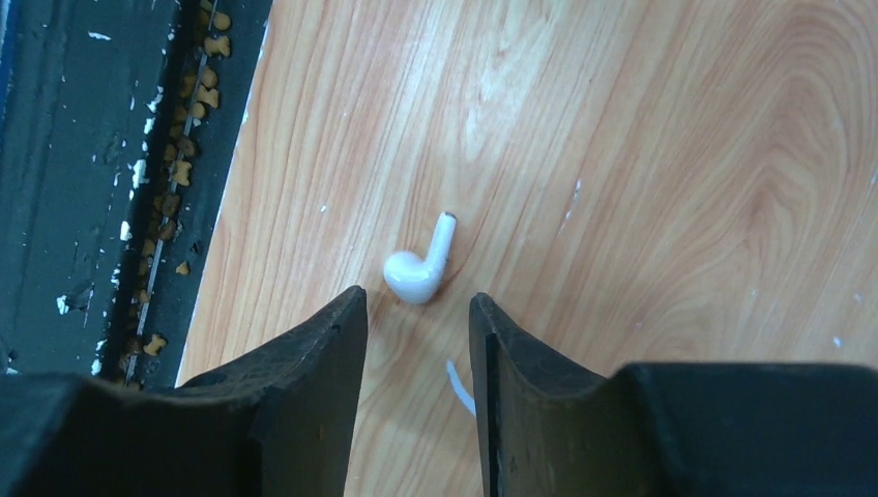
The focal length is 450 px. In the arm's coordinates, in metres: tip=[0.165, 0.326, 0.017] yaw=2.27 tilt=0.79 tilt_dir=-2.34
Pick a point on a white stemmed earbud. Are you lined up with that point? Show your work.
White stemmed earbud: pixel (412, 273)
Spot straight below the gripper: (417, 298)
Gap right in the picture ≈ -0.001 m
Gap up in the picture ≈ 0.008 m
Picture right, in the arm's axes = (cos(yaw), sin(yaw)) = (cos(2.27), sin(2.27)) = (-0.644, 0.765)
Picture up, in the arm's axes = (-sin(yaw), cos(yaw)) = (-0.765, -0.644)
Move = gap right · picture right + gap up · picture up = -0.001 · (-0.644, 0.765) + 0.008 · (-0.765, -0.644) = (-0.005, -0.006) m
Goal = tip + move = (0.165, 0.326) + (-0.005, -0.006) = (0.160, 0.320) m
Length of the move = √((-0.005)² + (-0.006)²) = 0.008 m
Lined up (within 0.02 m)? 0.008 < 0.02, so yes
